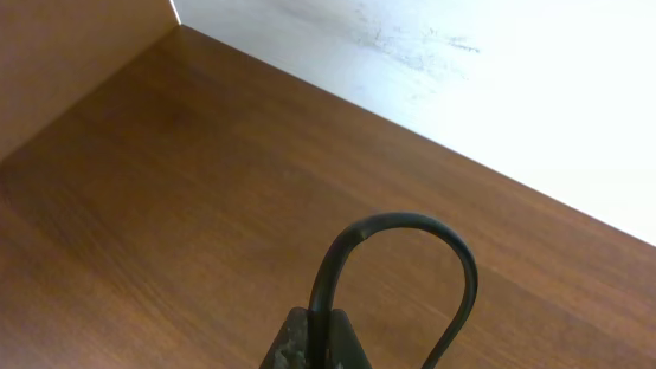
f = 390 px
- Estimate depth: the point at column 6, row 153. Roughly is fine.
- Approx. 574mm
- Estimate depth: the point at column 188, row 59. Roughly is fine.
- Approx. 691mm
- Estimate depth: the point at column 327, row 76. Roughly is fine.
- Approx. 626mm
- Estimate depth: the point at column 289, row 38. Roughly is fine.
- Approx. 611mm
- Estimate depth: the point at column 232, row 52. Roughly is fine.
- Approx. 702mm
